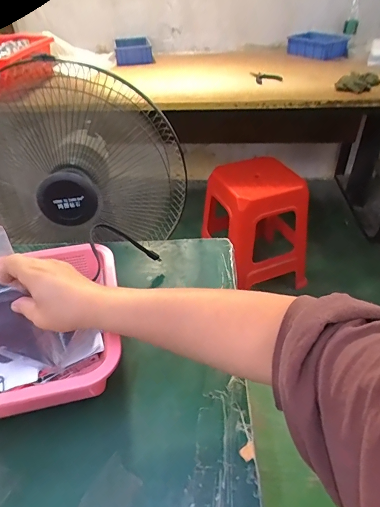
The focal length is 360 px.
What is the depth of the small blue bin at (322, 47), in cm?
142.3
